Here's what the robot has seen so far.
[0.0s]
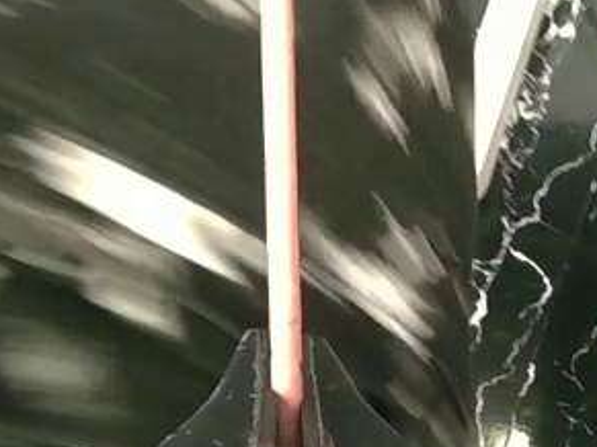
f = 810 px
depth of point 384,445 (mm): 90
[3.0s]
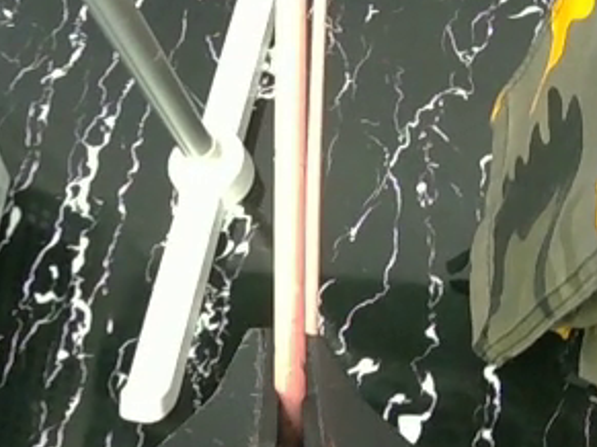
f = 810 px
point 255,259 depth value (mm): 558
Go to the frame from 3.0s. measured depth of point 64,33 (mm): 706
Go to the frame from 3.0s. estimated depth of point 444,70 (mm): 591
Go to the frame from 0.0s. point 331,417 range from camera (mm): 99
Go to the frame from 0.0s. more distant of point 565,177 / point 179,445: point 565,177
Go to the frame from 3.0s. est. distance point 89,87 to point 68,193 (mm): 101
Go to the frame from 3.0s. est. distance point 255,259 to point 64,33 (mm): 297
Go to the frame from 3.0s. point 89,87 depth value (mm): 670
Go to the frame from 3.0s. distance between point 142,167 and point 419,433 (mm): 292
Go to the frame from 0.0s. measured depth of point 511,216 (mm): 484
